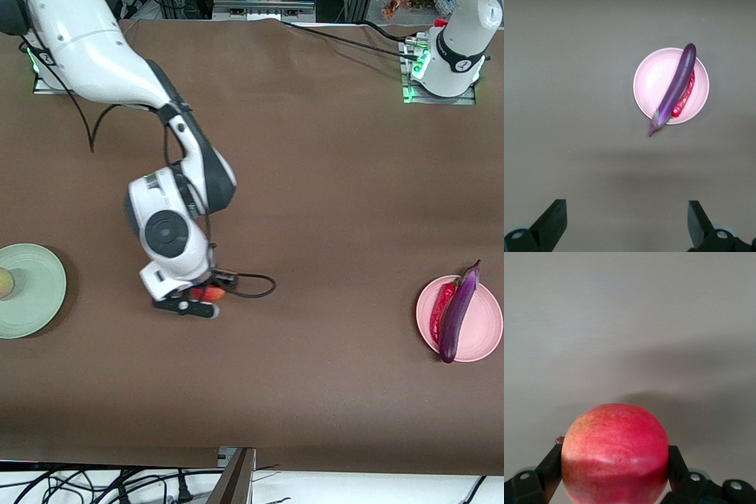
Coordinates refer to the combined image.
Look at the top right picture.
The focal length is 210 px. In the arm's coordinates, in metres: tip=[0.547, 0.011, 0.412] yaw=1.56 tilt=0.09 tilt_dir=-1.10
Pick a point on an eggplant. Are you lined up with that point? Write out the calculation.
Eggplant: at (674, 89)
Spot straight below the gripper: (648, 130)
Offset right in the image ~ 0.067 m
Offset up in the image ~ 0.106 m
Image right, in the arm's axes = (cos(yaw), sin(yaw)) = (cos(1.56), sin(1.56)) = (0.011, 1.000)
Image up, in the arm's axes = (-sin(yaw), cos(yaw)) = (-1.000, 0.011)
Move = offset right * image right + offset up * image up = 0.067 * (0.011, 1.000) + 0.106 * (-1.000, 0.011) = (-0.105, 0.068) m
New position = tip + move = (0.547, 0.011) + (-0.105, 0.068) = (0.442, 0.079) m
Distance to move = sqrt((-0.105)**2 + 0.068**2) = 0.125 m
Lined up (within 0.02 m)? 0.125 >= 0.02, so no
